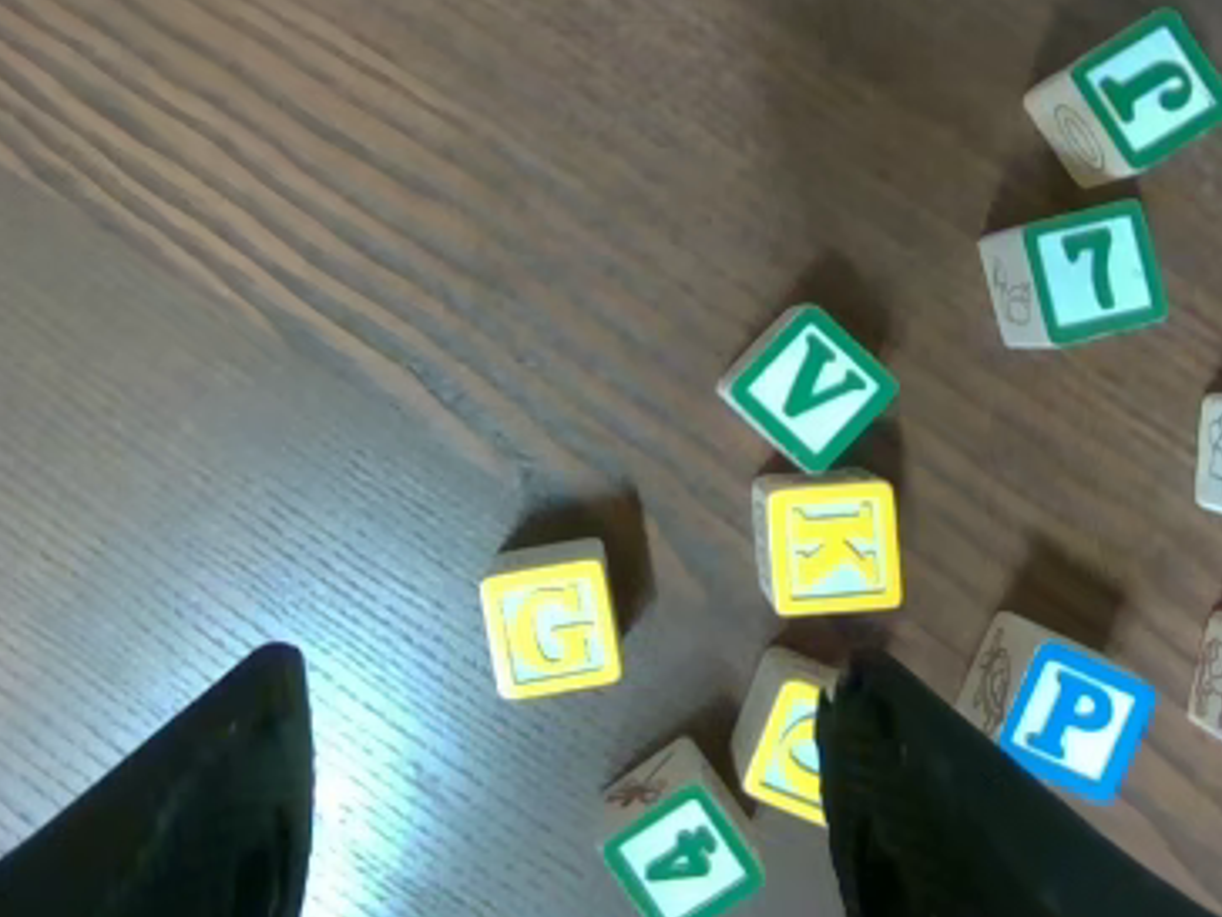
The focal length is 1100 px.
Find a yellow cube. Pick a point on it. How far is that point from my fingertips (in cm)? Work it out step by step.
Where the fingertips would meet: pixel (546, 710), depth ≈ 9.5 cm
Yellow cube: pixel (545, 586), depth ≈ 26.1 cm
Ahead = object depth − fingertip depth = 26.1 − 9.5 = 16.6 cm
Right of the fingertips ≈ -0.2 cm
Down from the fingertips ≈ 2.9 cm
Distance = √(ahead² + right² + down²) = √(16.6² + (-0.2)² + 2.9²) = 16.9 cm
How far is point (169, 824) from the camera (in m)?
0.064
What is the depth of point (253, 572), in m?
0.295
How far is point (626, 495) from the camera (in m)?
0.291
